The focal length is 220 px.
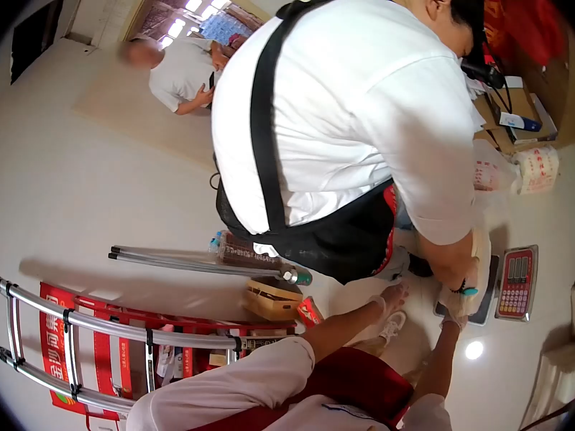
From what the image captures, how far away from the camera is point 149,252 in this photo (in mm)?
1281

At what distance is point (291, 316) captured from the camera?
1453mm

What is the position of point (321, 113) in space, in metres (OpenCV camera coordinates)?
(0.032, -0.095, 0.189)

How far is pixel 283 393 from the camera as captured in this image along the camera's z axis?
0.613ft

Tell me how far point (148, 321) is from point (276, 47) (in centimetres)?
140.2

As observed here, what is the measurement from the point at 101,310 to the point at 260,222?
1117 mm

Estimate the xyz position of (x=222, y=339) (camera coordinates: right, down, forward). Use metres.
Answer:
(-0.300, 0.569, 0.871)

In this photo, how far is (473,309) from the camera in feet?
1.360

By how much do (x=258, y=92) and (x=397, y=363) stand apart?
1.163 meters

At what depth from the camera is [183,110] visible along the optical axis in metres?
1.278

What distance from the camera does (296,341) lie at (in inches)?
11.17

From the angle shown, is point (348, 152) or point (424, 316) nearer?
point (348, 152)

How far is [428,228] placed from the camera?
0.233 m

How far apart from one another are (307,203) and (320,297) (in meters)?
1.235

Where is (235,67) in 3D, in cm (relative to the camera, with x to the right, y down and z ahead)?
(-6.4, -17.8, 21.8)

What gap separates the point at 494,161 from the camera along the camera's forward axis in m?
0.559

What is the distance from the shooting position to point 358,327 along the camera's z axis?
389mm

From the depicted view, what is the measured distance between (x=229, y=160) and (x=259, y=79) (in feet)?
0.445

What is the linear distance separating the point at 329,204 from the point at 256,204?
12.2 centimetres
